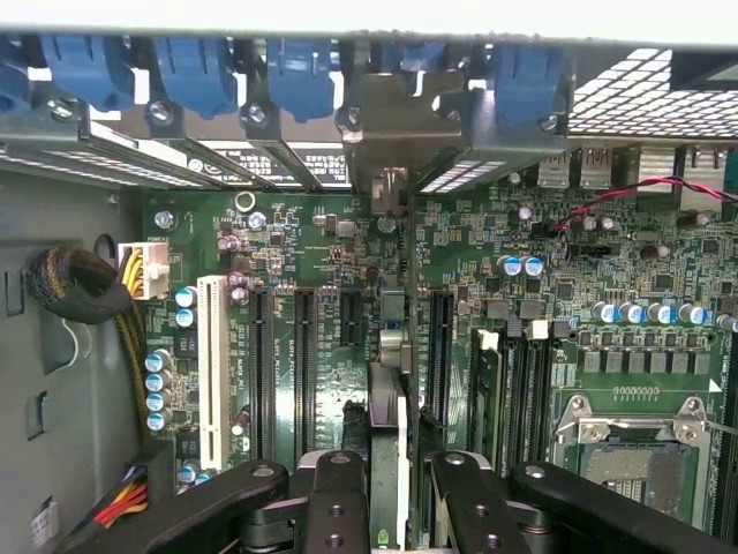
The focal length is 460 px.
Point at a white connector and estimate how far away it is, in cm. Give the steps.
Location: (213, 285)
Endpoints: (212, 276), (215, 469)
Apparent size = √((215 − 212)² + (469 − 276)²) = 193 px
Real size ≈ 8.7 cm
Distance from the camera = focal length × real size / apparent size = 460 × 8.7 / 193 = 20.7 cm
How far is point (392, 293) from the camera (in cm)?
18.4
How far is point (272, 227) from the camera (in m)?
0.205
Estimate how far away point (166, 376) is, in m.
0.207
